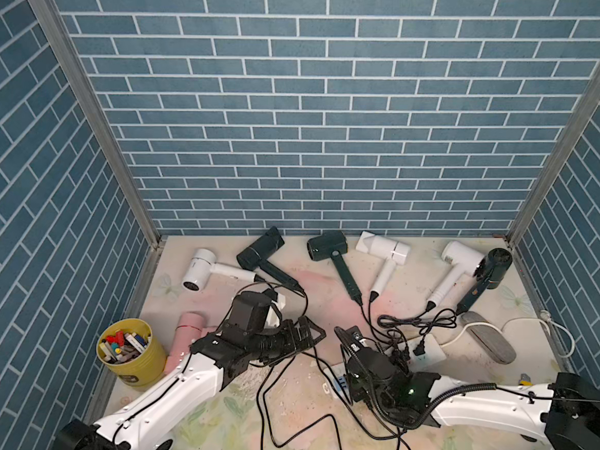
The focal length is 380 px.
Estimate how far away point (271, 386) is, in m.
0.914
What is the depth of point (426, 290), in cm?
110.6
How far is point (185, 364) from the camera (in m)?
0.561
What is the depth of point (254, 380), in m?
0.925
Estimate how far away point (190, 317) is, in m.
0.984
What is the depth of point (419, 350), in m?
0.935
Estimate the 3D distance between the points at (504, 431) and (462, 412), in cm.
5.6
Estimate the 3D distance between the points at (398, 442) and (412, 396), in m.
0.272
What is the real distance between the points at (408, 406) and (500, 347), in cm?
46.7
